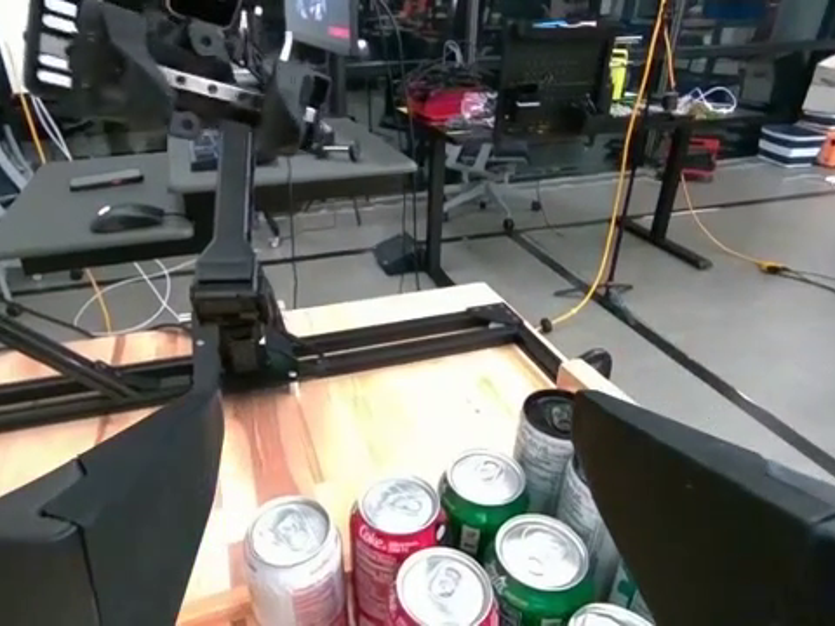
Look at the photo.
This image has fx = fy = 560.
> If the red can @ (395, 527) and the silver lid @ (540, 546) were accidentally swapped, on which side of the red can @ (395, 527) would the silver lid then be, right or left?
Left.
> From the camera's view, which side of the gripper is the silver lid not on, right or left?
Left.
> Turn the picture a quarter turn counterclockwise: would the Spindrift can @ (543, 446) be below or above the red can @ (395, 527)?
Above.
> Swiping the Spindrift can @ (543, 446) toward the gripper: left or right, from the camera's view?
Left.
